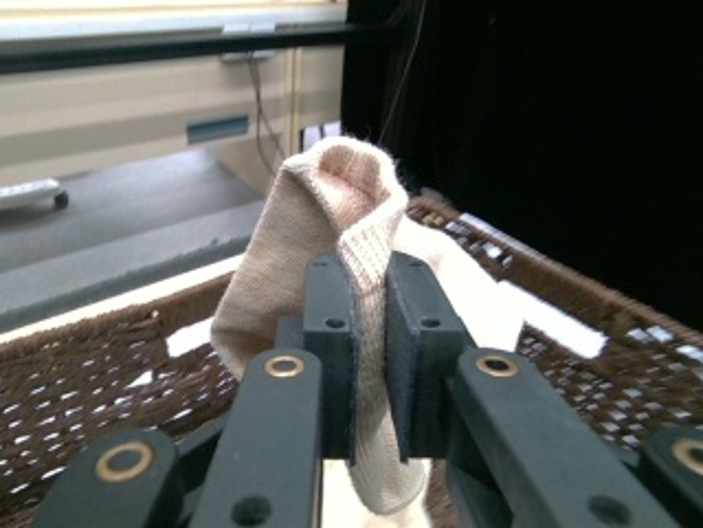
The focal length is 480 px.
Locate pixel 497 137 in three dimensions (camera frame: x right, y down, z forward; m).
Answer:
(0.424, -0.371, 1.431)

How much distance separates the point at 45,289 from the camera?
4.372 ft

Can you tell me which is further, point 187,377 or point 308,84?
point 308,84

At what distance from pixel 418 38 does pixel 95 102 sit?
2.979 ft

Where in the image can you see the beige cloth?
[332,185]

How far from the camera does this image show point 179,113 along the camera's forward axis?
4.540 feet

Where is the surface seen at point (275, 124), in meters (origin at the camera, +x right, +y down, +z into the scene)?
(-0.260, -0.475, 1.608)

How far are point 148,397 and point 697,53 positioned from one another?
118.8cm

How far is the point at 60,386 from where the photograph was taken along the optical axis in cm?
25.4

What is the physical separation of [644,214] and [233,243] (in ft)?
3.87

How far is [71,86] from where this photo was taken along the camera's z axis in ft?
3.85

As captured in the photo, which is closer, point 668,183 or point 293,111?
point 668,183

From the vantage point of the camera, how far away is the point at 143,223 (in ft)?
5.47

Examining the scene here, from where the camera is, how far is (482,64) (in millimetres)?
1418

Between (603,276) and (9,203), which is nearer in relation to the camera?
(603,276)

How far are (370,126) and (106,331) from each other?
4.730ft

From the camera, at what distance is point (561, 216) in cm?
132.5

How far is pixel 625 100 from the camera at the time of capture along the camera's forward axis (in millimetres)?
1125
